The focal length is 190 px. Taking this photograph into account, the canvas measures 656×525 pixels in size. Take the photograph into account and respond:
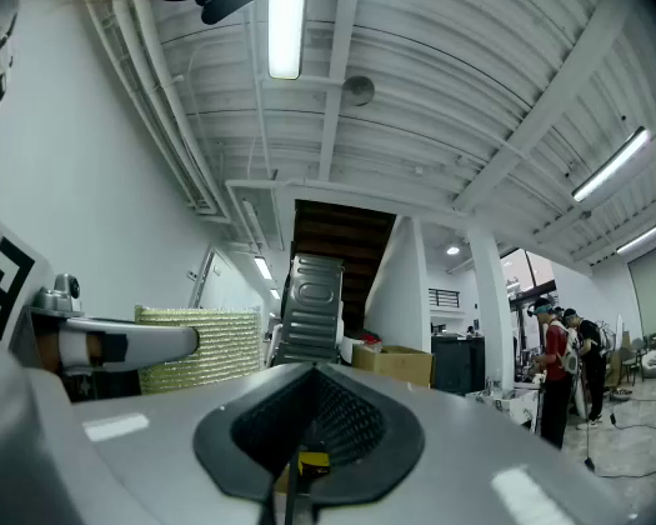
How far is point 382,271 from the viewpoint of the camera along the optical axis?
2874mm

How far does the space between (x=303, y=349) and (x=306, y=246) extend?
4.750ft

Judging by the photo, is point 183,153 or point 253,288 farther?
point 253,288

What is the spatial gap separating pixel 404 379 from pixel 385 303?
1.41 meters

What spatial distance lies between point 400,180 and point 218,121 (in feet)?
6.56

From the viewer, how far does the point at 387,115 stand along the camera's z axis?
1.36m

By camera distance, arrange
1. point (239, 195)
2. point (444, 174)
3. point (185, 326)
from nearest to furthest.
point (185, 326) < point (444, 174) < point (239, 195)

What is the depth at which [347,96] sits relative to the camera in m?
1.00

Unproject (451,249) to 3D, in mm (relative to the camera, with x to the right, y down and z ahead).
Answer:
(2337, -261, 3257)

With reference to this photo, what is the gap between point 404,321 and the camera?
2.00 meters

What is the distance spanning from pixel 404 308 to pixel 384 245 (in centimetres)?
89.0

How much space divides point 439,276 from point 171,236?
4810 mm

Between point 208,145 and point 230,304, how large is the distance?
2916 mm

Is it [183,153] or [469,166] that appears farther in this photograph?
[469,166]

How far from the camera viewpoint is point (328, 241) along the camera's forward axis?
262.6cm

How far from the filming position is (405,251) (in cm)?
225.6

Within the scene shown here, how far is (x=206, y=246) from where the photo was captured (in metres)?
2.54

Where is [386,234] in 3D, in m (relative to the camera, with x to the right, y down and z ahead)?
(0.787, -0.378, 2.482)

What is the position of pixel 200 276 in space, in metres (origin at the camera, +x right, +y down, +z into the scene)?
(-1.869, 0.200, 2.431)

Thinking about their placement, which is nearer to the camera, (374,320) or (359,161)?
(359,161)

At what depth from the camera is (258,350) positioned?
0.18 metres

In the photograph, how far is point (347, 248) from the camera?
2650mm

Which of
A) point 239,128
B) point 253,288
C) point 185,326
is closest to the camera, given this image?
point 185,326
